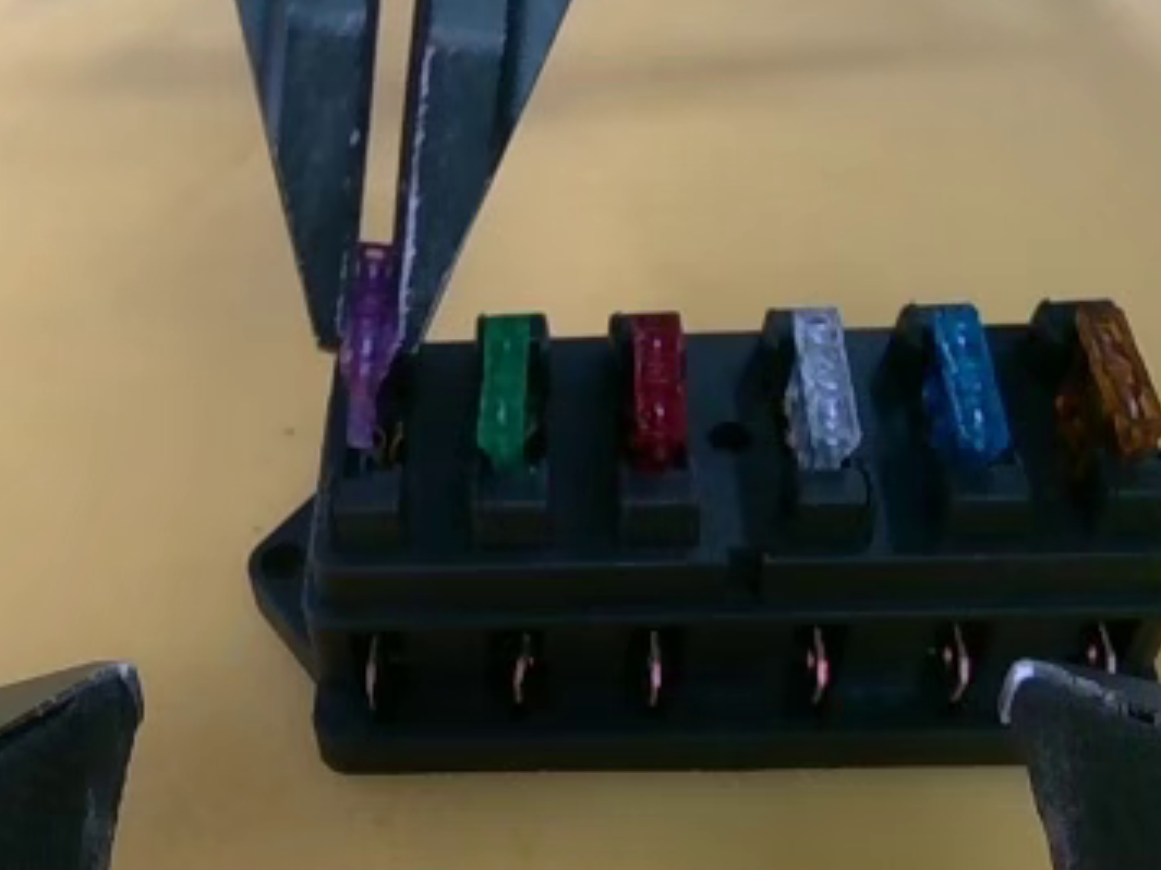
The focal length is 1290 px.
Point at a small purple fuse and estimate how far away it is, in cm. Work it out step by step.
Position in the image: (367, 358)
Edge pixels: (355, 448), (383, 247)
Span in the image = √((383 − 355)² + (448 − 247)²) = 203 px
True span ≈ 2.2 cm
Distance from the camera = focal length × true span ÷ span in the image = 1290 × 2.2 ÷ 203 = 14.0 cm
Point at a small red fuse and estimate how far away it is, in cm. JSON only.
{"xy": [658, 426], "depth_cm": 13.5}
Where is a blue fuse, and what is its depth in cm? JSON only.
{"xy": [963, 400], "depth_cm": 13.4}
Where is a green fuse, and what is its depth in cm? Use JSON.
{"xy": [511, 341], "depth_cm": 14.1}
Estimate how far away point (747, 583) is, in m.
0.136
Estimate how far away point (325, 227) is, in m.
0.132
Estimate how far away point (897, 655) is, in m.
0.143
